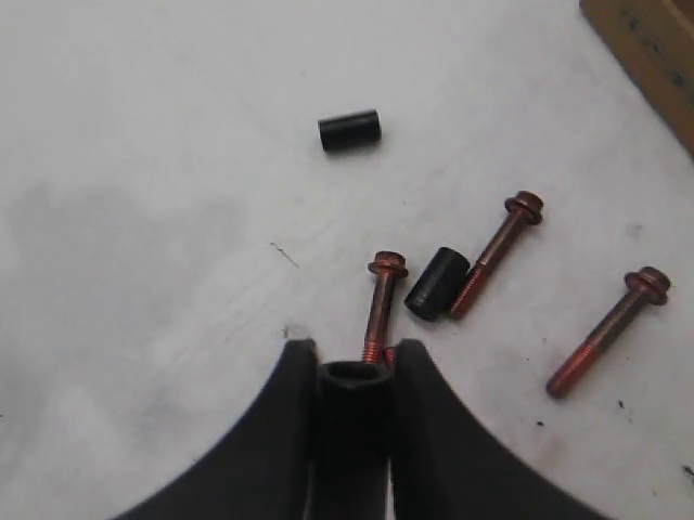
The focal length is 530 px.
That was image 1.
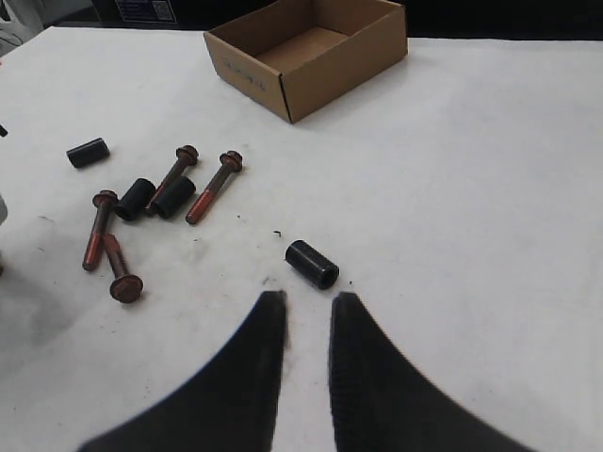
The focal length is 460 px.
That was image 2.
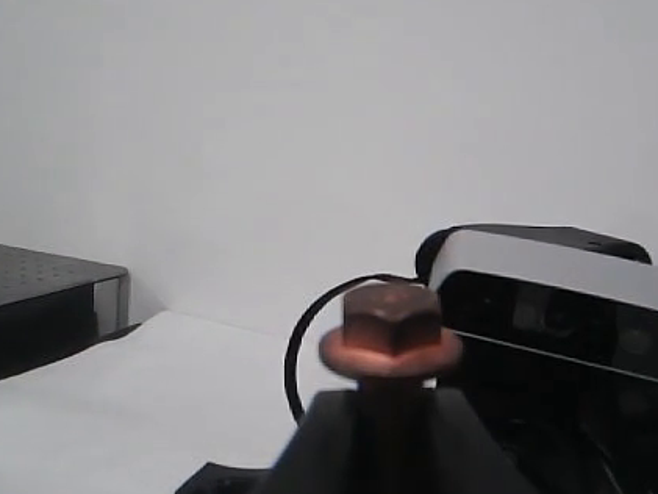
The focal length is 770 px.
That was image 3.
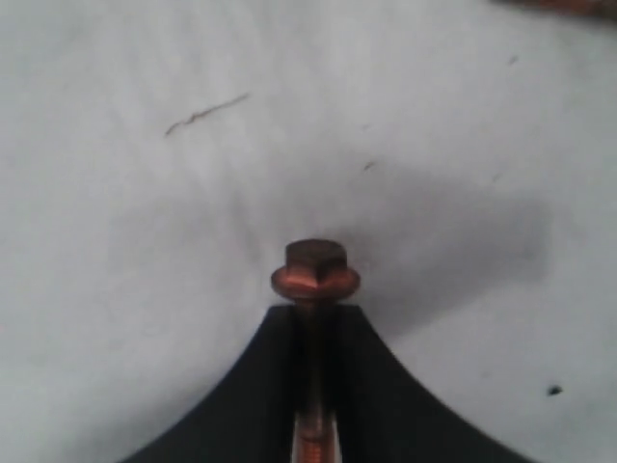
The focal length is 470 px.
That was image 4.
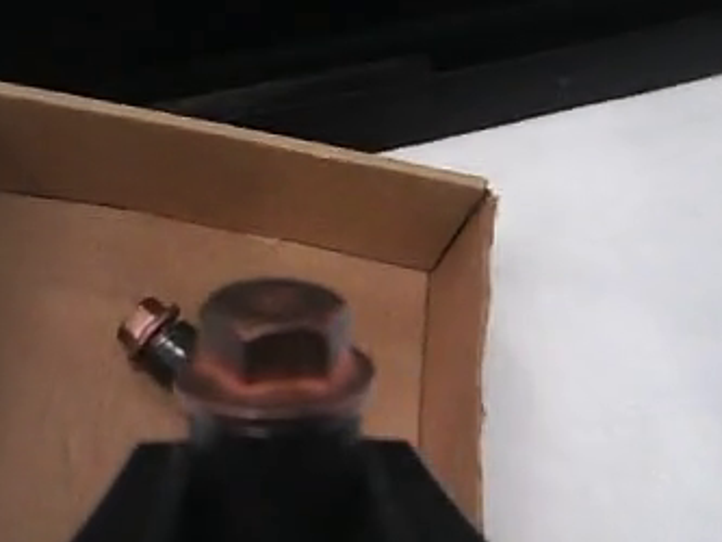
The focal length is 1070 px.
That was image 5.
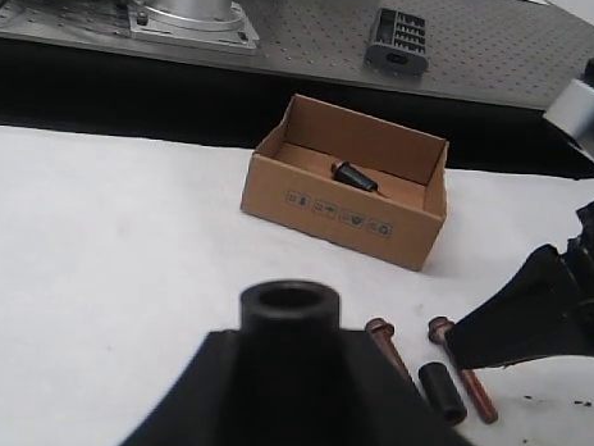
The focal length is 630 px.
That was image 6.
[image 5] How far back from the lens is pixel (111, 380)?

Roughly 28.0 centimetres.

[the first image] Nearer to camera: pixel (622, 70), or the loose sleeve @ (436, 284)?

The loose sleeve @ (436, 284).

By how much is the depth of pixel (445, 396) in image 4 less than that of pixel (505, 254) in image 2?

14.4 centimetres.

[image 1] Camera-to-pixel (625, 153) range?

Roughly 28.6 centimetres.

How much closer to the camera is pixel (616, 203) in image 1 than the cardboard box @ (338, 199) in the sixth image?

19.4 centimetres.

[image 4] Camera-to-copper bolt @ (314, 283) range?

Roughly 10.6 centimetres.

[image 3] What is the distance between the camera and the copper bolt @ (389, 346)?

Roughly 10.5 centimetres.

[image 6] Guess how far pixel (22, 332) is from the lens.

Roughly 34.3 centimetres.

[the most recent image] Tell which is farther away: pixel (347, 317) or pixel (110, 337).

Pixel (347, 317).

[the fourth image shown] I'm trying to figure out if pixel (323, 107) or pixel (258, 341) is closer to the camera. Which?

Pixel (258, 341).

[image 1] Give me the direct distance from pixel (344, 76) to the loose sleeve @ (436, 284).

Roughly 14.7 centimetres.

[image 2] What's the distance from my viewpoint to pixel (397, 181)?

Roughly 34.5 centimetres.

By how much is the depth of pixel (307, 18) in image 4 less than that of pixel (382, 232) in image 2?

19.3 centimetres.

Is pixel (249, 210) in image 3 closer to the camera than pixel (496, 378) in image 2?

No.

